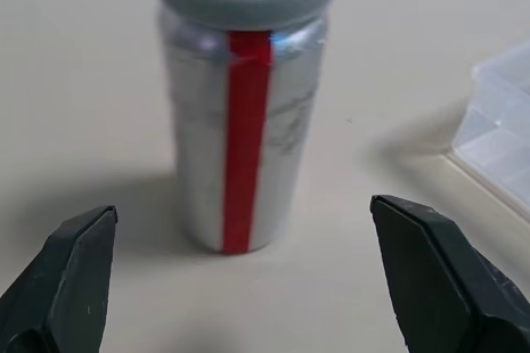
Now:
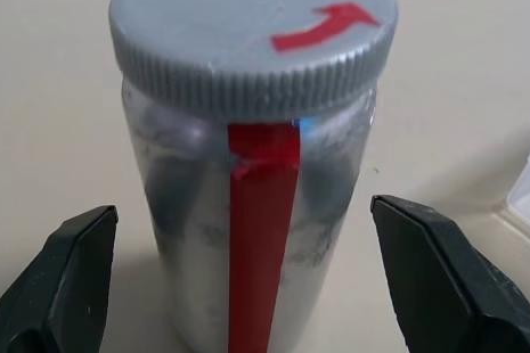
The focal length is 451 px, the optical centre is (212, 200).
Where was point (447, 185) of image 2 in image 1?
[409, 133]
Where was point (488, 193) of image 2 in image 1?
[441, 141]
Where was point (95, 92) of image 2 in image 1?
[115, 48]
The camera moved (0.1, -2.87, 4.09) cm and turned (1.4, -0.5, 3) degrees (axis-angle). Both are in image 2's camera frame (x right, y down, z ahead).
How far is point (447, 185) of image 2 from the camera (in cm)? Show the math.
Match in image 1: (409, 133)
Lens distortion: small
With the camera's turn undone = (409, 133) rotated by (-1.4, 0.5, -3) degrees = (409, 134)
Shift in y = 134 − 185 = -51 px
Pixels from centre = 134 − 200 = -66 px
Depth = (focal length × move down − pixels from centre × move ahead) ÷ shift = (451 × (-2.87) − (-66) × 4.09) ÷ (-51) = (-1294.37 − (-269.94)) ÷ (-51) = -1024.43 ÷ (-51) = 20.1 cm
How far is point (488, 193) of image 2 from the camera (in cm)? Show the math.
Match in image 1: (441, 141)
Lens distortion: small
With the camera's turn undone = (441, 141) rotated by (-1.4, 0.5, -3) degrees = (442, 140)
Shift in y = 140 − 193 = -53 px
Pixels from centre = 140 − 200 = -60 px
Depth = (focal length × move down − pixels from centre × move ahead) ÷ shift = (451 × (-2.87) − (-60) × 4.09) ÷ (-53) = (-1294.37 − (-245.4)) ÷ (-53) = -1048.97 ÷ (-53) = 19.8 cm
